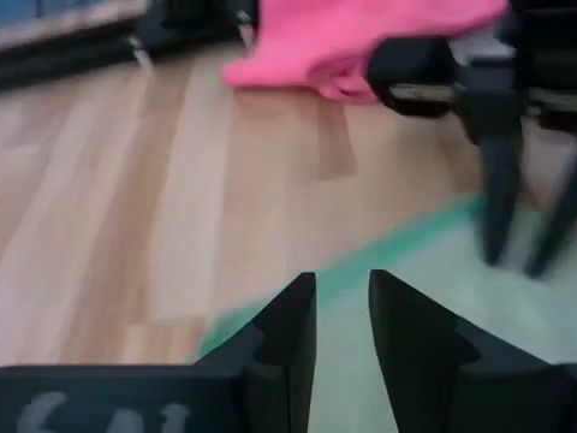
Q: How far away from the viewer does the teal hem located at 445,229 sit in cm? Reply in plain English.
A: The camera is 19.6 centimetres from the teal hem located at 445,229.
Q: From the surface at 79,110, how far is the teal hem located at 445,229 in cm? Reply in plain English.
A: Roughly 33.7 centimetres.
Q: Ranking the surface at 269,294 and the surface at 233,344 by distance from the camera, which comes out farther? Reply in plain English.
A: That's the surface at 269,294.
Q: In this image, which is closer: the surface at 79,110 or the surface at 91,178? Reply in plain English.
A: It looks like the surface at 91,178 is nearer.
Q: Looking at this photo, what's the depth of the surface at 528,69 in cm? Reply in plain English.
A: About 17.0 centimetres.
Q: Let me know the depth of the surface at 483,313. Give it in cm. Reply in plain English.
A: 16.6 centimetres from the camera.
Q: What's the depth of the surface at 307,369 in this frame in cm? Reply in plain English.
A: Depth: 7.8 centimetres.
